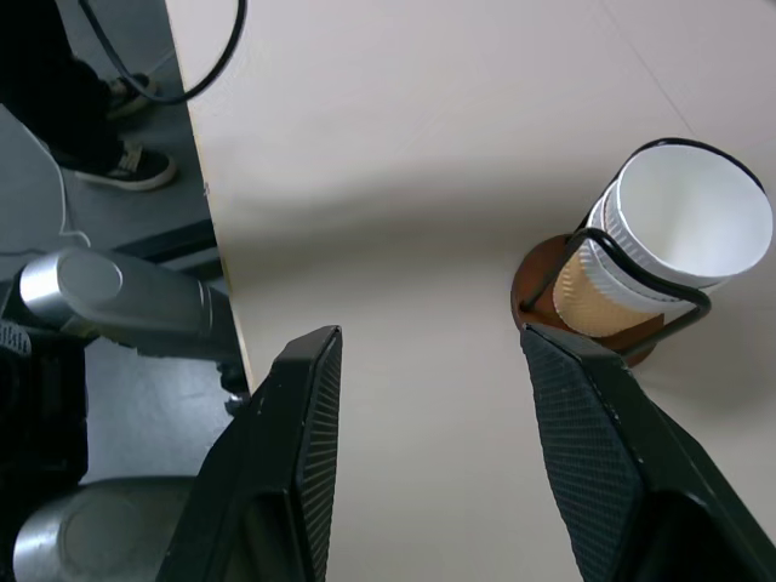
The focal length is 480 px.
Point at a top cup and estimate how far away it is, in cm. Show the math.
Position in the image: (691, 217)
Endpoints: (620, 174), (760, 258)
Span in the image = √((760 - 620)² + (258 - 174)²) = 163 px
True span ≈ 7.4 cm
Depth = focal length · true span / span in the image = 480 · 7.4 / 163 = 21.8 cm
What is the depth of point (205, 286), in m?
0.59
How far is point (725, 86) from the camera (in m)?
0.43
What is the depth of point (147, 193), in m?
1.31
